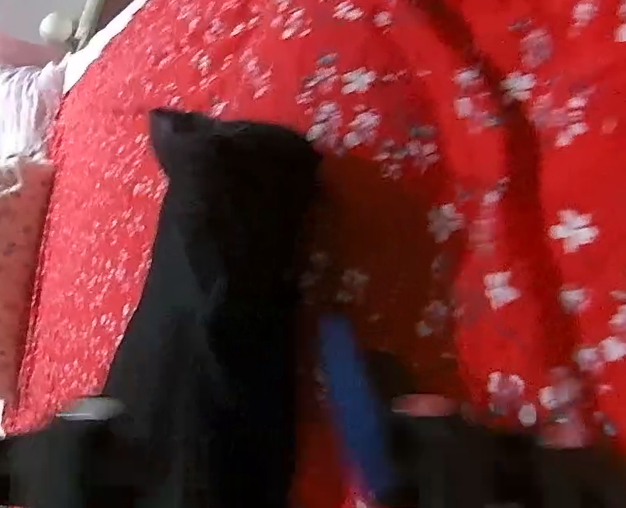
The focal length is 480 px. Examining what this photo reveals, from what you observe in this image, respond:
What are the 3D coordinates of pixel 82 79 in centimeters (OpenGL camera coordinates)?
(-58.8, 44.1, -106.6)

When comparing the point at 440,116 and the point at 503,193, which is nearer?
the point at 503,193

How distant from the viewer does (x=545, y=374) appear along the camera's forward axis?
87mm

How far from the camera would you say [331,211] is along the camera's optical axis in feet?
0.498

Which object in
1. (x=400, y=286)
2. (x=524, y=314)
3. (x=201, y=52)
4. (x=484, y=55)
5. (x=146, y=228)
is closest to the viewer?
(x=524, y=314)

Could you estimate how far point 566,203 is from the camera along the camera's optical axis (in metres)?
0.093

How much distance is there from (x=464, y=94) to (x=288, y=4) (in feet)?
0.317

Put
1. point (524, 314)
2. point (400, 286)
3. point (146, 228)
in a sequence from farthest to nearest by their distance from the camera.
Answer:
point (146, 228) → point (400, 286) → point (524, 314)

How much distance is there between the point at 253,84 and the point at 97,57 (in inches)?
36.60

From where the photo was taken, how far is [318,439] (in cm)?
14.9

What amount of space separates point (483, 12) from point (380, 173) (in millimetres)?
56

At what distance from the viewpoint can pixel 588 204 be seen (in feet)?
0.291

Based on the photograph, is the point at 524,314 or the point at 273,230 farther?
the point at 273,230

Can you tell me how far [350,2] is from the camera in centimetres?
14.7

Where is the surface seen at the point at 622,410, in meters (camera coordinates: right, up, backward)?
(0.060, -0.032, -0.075)

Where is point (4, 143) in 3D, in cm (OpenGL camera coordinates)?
(-106.3, 35.9, -137.3)

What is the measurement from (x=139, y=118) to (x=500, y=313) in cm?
43.3

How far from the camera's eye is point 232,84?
0.267 m

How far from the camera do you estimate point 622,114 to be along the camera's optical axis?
81mm

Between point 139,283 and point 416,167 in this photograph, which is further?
point 139,283

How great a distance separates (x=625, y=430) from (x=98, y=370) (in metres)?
0.450

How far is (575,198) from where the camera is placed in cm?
9.2

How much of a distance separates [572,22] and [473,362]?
0.084 metres
